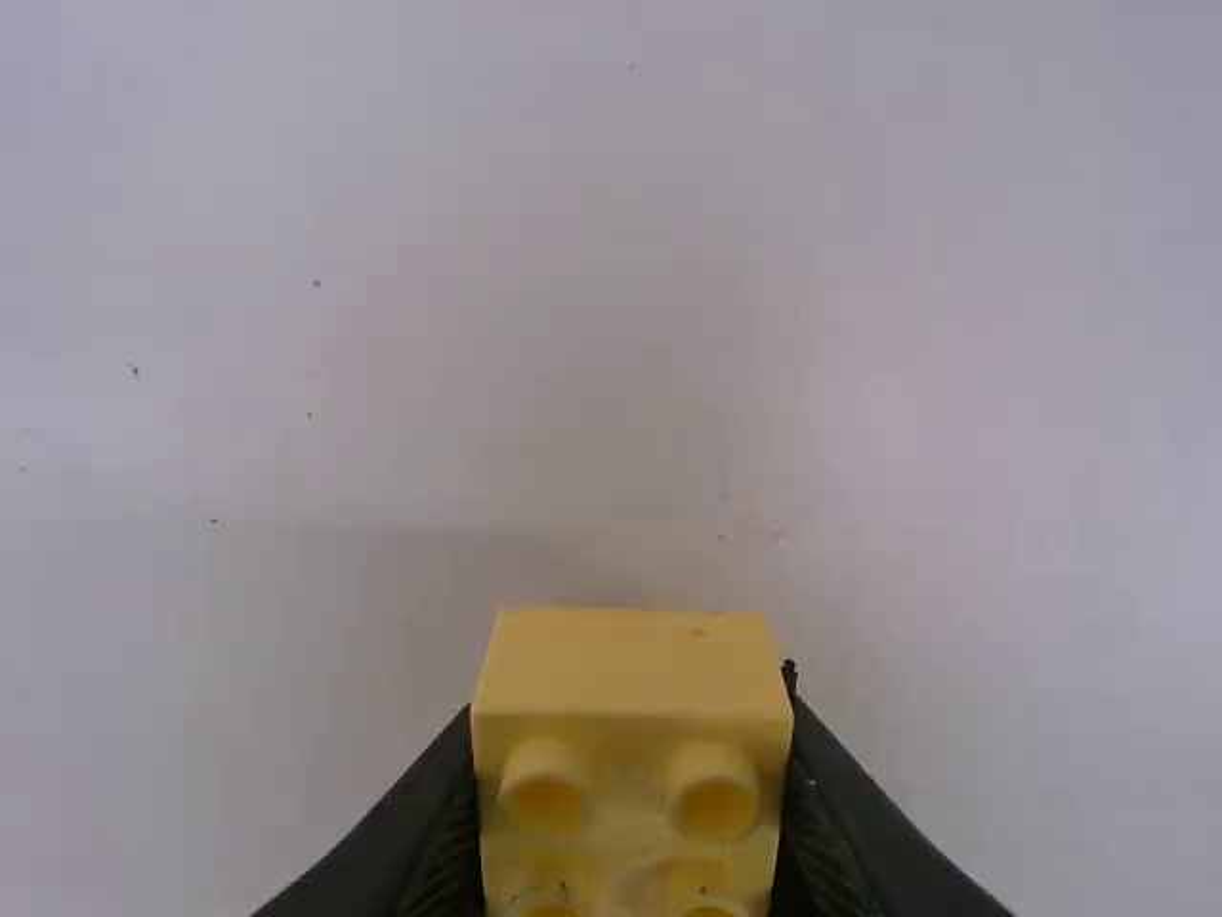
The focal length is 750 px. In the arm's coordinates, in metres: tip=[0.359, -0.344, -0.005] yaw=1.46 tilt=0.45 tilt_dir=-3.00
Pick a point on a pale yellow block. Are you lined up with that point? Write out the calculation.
Pale yellow block: at (631, 730)
Going straight down, the gripper lands at: (631, 736)
Gap right in the image: about 0.002 m
Gap up in the image: about 0.007 m
Image right, in the arm's axes = (cos(yaw), sin(yaw)) = (cos(1.46), sin(1.46)) = (0.111, 0.994)
Image up, in the arm's axes = (-sin(yaw), cos(yaw)) = (-0.994, 0.111)
Move = gap right * image right + gap up * image up = 0.002 * (0.111, 0.994) + 0.007 * (-0.994, 0.111) = (-0.007, 0.003) m
Goal = tip + move = (0.359, -0.344) + (-0.007, 0.003) = (0.352, -0.341) m
Distance to move = sqrt((-0.007)^2 + 0.003^2) = 0.008 m
Lined up (within 0.02 m)? 0.008 < 0.02, so yes
